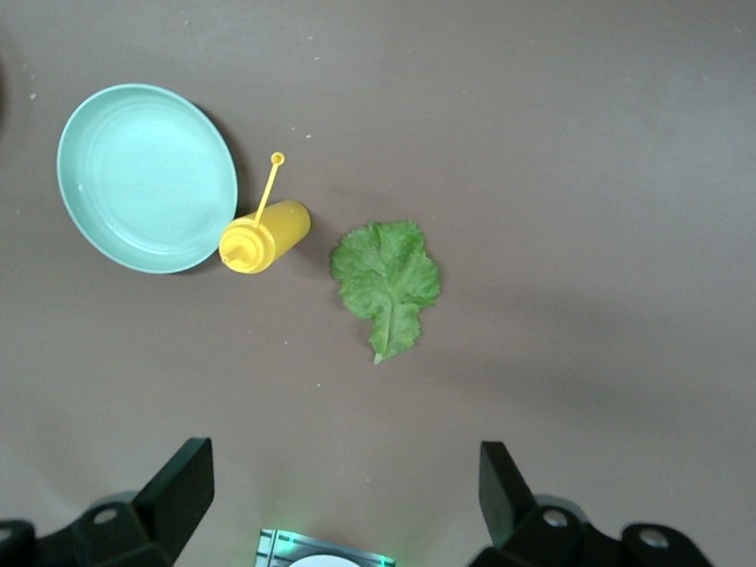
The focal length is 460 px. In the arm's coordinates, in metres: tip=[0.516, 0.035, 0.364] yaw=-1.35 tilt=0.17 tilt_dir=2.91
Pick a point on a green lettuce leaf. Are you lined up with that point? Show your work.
Green lettuce leaf: at (382, 266)
Going straight down, the gripper lands at: (391, 255)
Error right in the image ≈ -0.010 m
Error up in the image ≈ -0.013 m
Image right, in the arm's axes = (cos(yaw), sin(yaw)) = (cos(-1.35), sin(-1.35)) = (0.219, -0.976)
Image up, in the arm's axes = (-sin(yaw), cos(yaw)) = (0.976, 0.219)
Move = error right × image right + error up × image up = -0.010 × (0.219, -0.976) + (-0.013) × (0.976, 0.219) = (-0.015, 0.007) m
Target = tip + move = (0.516, 0.035) + (-0.015, 0.007) = (0.501, 0.042) m
Length of the move = √((-0.015)² + 0.007²) = 0.017 m
Lined up (within 0.02 m)? 0.017 < 0.02, so yes
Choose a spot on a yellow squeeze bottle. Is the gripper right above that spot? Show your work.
Yellow squeeze bottle: at (255, 239)
Going straight down, the gripper lands at: (391, 255)
Error right in the image ≈ -0.102 m
Error up in the image ≈ 0.041 m
Image right, in the arm's axes = (cos(yaw), sin(yaw)) = (cos(-1.35), sin(-1.35)) = (0.219, -0.976)
Image up, in the arm's axes = (-sin(yaw), cos(yaw)) = (0.976, 0.219)
Move = error right × image right + error up × image up = -0.102 × (0.219, -0.976) + 0.041 × (0.976, 0.219) = (0.018, 0.109) m
Target = tip + move = (0.516, 0.035) + (0.018, 0.109) = (0.534, 0.144) m
Length of the move = √(0.018² + 0.109²) = 0.110 m
Lined up (within 0.02 m)? 0.110 ≥ 0.02, so no
